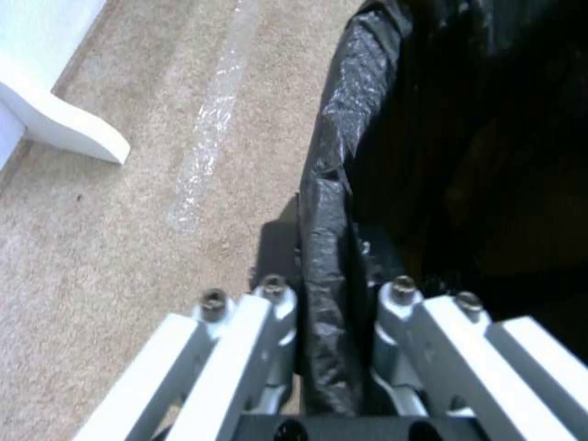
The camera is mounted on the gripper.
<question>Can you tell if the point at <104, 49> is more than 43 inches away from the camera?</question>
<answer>Nope.</answer>
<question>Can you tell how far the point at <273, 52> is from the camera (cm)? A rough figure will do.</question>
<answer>About 50 centimeters.</answer>
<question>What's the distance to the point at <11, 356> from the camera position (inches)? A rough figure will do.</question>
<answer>About 12 inches.</answer>
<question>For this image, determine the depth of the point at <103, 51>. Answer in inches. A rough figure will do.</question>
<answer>About 19 inches.</answer>
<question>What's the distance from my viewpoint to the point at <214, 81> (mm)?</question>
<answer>About 472 millimeters.</answer>
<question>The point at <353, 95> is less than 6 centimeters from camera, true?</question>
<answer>Nope.</answer>
